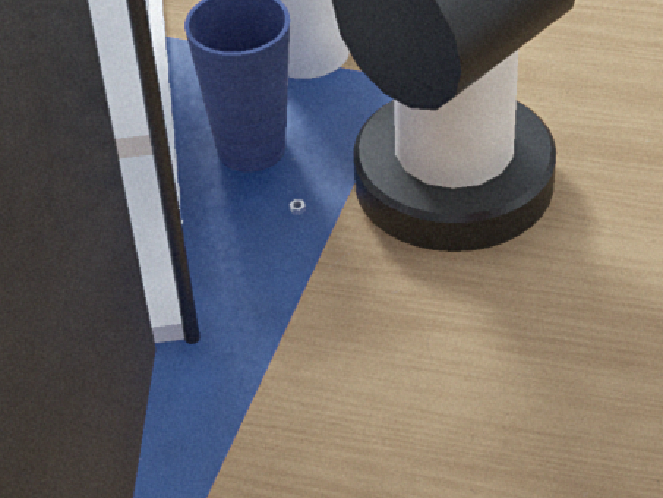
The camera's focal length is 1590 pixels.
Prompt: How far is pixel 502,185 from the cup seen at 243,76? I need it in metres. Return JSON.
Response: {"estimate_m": 0.185}

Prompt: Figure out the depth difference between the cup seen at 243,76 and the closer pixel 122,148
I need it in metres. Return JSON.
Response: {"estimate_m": 0.154}

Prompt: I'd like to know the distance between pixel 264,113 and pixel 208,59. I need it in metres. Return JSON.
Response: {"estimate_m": 0.060}

